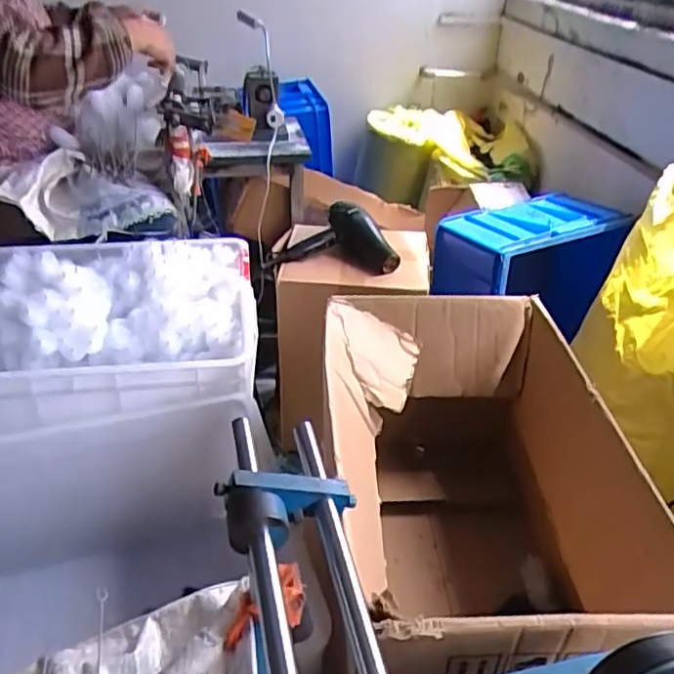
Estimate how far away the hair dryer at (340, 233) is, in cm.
133.3
